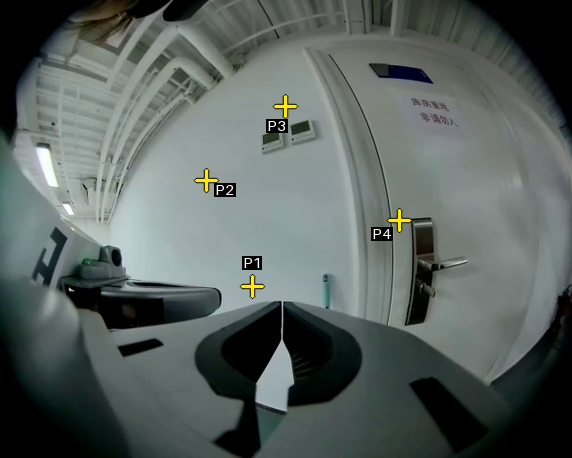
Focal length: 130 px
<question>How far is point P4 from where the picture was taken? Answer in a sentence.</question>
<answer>Judging by eye, point P4 is 326 mm from the camera.</answer>
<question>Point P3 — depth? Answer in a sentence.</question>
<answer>Relative to the camera, point P3 sits at a depth of 442 mm.</answer>
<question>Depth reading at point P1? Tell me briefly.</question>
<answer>Point P1 is at a depth of 491 mm.</answer>
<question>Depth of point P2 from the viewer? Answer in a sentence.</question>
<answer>The camera sees point P2 at a depth of 583 mm.</answer>
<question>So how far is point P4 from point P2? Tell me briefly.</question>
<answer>From point P4 to point P2 it is 794 mm.</answer>
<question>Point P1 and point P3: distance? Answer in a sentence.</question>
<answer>The vector from point P1 to point P3 has a length of 748 mm.</answer>
